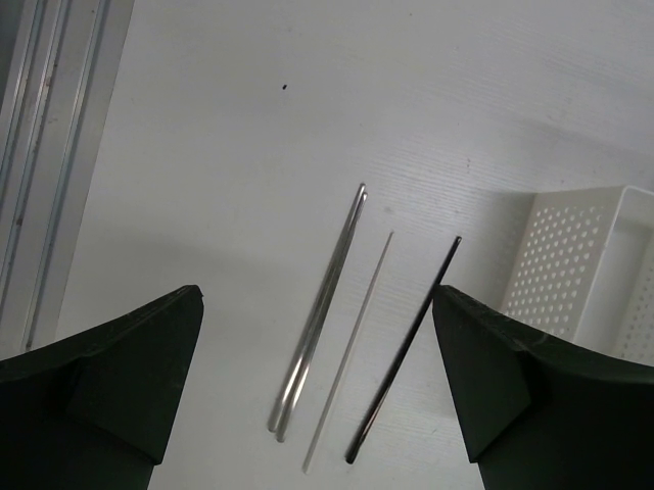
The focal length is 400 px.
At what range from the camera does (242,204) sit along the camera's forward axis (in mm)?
340

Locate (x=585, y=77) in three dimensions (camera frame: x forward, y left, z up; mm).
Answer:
(348, -225, 153)

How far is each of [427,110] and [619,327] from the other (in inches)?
10.53

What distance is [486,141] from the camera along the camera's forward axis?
13.71 inches

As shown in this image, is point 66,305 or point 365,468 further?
point 365,468

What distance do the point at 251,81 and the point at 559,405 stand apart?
0.33m

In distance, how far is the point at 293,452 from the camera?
14.27 inches

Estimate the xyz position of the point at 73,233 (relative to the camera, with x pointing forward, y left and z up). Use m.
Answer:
(0.339, 0.220, 0.015)

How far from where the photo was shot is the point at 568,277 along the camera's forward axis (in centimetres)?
28.4

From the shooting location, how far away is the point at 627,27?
0.35 m

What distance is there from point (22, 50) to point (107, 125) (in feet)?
0.33

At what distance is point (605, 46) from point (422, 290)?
26.7cm

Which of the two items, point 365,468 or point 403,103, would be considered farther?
point 365,468

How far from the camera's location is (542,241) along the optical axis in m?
0.33

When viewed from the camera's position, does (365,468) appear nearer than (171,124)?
No

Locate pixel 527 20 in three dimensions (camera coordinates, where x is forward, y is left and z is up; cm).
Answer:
(34.1, -17.1, 19.8)

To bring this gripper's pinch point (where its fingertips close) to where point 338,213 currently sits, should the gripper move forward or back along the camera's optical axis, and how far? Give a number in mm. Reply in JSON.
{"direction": "forward", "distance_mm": 197}

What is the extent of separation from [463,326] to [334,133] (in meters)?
0.26

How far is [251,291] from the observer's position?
1.139 feet

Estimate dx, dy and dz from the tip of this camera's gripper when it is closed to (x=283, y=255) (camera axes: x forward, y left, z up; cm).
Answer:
(19.7, 3.4, 1.2)

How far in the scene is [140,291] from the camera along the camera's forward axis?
341 millimetres

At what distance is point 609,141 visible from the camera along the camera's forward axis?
13.95 inches

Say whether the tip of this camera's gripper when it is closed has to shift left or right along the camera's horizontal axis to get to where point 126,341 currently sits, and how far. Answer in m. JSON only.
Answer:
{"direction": "left", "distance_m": 0.043}

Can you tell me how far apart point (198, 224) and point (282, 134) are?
104 millimetres

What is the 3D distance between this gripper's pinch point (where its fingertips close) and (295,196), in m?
0.20
